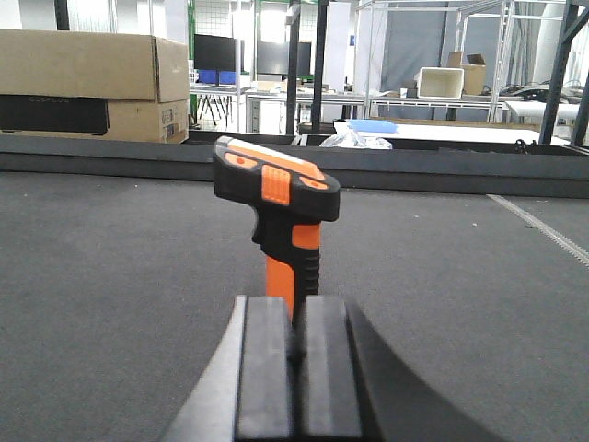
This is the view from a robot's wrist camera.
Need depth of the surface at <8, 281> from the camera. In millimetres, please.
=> 517
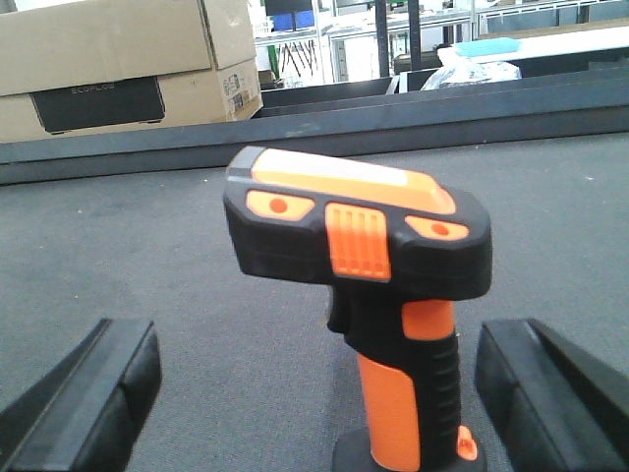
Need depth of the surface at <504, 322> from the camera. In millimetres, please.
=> 109
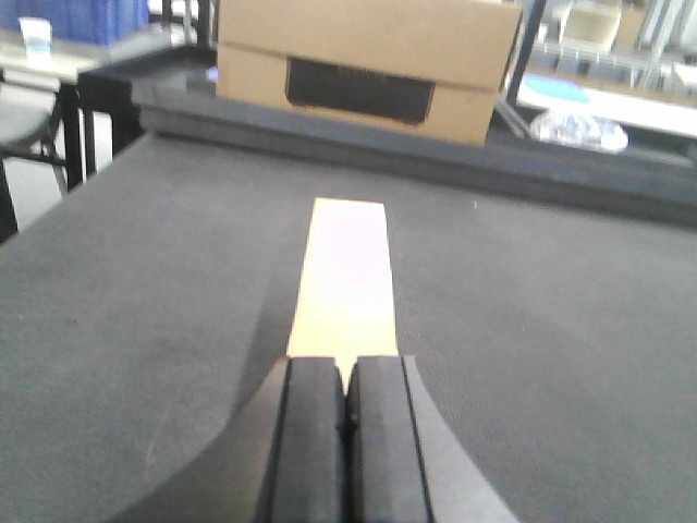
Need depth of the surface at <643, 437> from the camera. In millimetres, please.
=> 471
